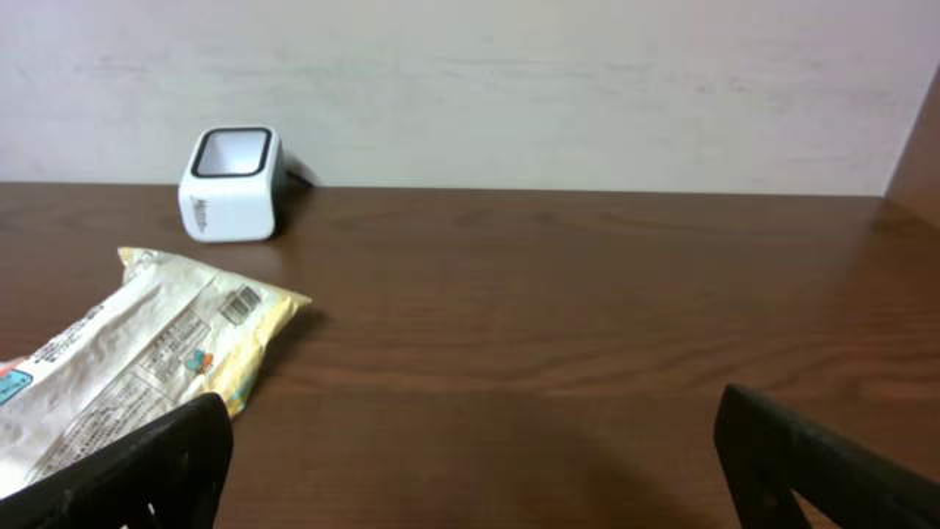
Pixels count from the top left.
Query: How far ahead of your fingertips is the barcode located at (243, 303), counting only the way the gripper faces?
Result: The barcode located at (243, 303) is 7.3 inches ahead.
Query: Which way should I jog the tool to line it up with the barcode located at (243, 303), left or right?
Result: That's left.
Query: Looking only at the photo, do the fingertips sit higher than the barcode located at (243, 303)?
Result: No.
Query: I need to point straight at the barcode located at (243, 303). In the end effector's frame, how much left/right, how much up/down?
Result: Move 5.5 inches to the left and 2.9 inches down.
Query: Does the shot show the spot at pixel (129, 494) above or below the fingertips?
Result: In the shot, the spot at pixel (129, 494) is below the fingertips.
